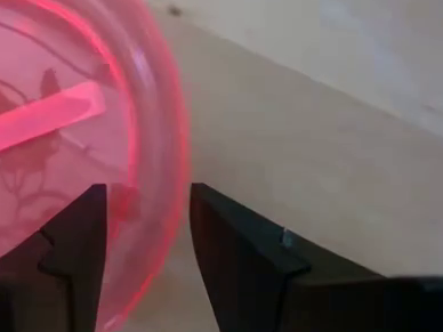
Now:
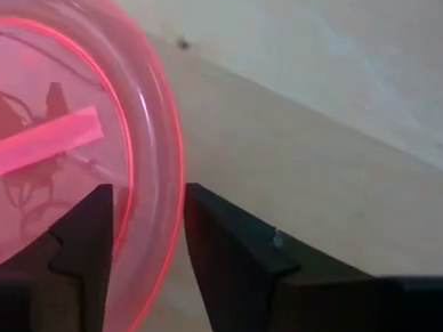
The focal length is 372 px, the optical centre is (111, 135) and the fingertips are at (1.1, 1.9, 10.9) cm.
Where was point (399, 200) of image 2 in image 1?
[395, 168]
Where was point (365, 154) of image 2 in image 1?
[363, 122]
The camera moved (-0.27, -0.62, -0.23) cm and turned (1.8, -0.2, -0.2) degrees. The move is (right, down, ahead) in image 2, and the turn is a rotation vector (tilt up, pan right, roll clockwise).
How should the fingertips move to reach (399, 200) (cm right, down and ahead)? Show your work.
Same point in image 1: (395, 168)
Lens distortion: small
Without the rotation = (395, 168) rotated by (-1.8, 0.2, 0.2) degrees = (398, 181)
Shift in y = 181 - 200 = -19 px
Pixels from centre = 181 - 135 = 46 px
Depth = (focal length * move down - pixels from centre * move ahead) / shift = (372 * (-0.62) - 46 * (-0.23)) / (-19) = (-230.64 - (-10.58)) / (-19) = -220.06 / (-19) = 11.6 cm
Right of the camera = (x - centre x) * depth / focal length = (399 - 111) * 11.6 / 372 = 9.0 cm
Down from the camera = (y - centre y) * depth / focal length = (200 - 135) * 11.6 / 372 = 2.0 cm
From the fingertips = (right, down, depth) - fingertips = (9.0, 2.0, 11.6) - (1.1, 1.9, 10.9) = (7.9, 0.1, 0.7) cm
If I closed now, would that point be between the fingertips? no
